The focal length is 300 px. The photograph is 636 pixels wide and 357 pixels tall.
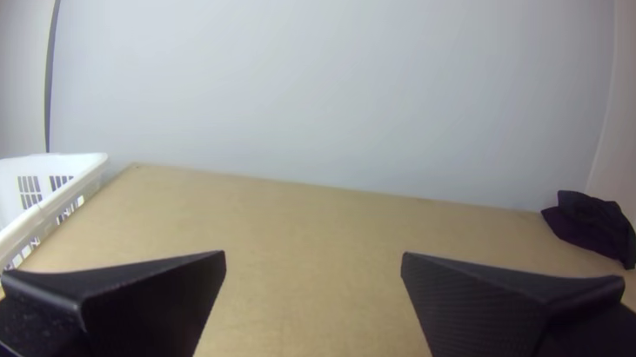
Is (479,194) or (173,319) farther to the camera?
(479,194)

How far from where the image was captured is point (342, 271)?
31.4 centimetres

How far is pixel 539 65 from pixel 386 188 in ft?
1.966

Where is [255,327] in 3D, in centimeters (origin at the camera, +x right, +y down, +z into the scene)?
(-5.0, 12.1, 21.8)

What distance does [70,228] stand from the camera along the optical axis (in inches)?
10.25

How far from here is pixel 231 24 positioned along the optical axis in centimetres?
56.5

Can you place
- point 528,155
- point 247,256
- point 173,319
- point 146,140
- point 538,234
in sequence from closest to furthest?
point 173,319, point 247,256, point 538,234, point 146,140, point 528,155

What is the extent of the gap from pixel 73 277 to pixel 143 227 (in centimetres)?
30.4

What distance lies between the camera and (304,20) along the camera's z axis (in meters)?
0.581

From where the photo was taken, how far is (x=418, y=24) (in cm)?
60.3

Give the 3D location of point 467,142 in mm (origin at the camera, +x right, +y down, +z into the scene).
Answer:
(390, -94, 712)

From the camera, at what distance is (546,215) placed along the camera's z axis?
24.58 inches

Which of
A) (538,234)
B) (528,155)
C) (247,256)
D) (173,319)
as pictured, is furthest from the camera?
(528,155)

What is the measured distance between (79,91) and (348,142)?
2.284ft

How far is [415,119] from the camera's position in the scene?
0.679 meters

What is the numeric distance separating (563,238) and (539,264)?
0.244 meters

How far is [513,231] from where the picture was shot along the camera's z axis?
0.512 m

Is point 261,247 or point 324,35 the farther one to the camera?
point 324,35

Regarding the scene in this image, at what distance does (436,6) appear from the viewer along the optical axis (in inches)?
23.18

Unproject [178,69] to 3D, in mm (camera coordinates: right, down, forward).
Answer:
(-306, -244, 582)

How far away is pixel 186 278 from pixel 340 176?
0.641 meters

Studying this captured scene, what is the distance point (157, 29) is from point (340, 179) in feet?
1.839

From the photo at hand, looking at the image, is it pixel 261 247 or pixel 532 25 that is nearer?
pixel 261 247
